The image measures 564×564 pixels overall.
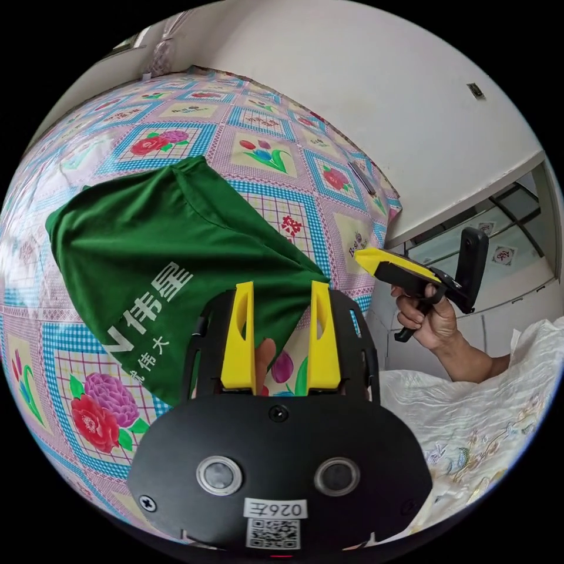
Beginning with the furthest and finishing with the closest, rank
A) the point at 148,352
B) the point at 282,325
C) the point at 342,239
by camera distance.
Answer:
the point at 342,239 > the point at 282,325 > the point at 148,352

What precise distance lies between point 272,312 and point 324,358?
0.132m

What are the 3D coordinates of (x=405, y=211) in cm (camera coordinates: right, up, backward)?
(71.0, 45.0, -76.0)

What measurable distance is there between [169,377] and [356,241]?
420 mm

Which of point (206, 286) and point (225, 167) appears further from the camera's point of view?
point (225, 167)

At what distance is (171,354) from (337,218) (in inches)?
15.25

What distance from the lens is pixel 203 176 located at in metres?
0.204

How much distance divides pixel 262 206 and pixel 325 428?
284 millimetres

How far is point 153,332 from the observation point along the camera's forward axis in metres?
0.138

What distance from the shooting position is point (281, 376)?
199mm

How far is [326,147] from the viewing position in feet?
1.544

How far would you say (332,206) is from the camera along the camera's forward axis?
0.350 m

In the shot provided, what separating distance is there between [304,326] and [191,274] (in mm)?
163

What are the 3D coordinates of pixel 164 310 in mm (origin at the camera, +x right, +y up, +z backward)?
(-132, -25, -148)

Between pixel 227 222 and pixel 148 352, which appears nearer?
pixel 148 352

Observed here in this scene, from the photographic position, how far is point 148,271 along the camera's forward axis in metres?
0.146

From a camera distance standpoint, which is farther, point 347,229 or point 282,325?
point 347,229

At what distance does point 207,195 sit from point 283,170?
0.645 feet

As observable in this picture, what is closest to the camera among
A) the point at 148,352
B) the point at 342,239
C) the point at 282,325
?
the point at 148,352

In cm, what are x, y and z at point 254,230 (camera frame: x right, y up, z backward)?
(-4.4, 7.8, -21.7)

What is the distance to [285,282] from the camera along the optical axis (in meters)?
0.209

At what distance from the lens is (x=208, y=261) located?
0.177 m

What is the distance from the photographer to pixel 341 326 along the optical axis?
0.087 m
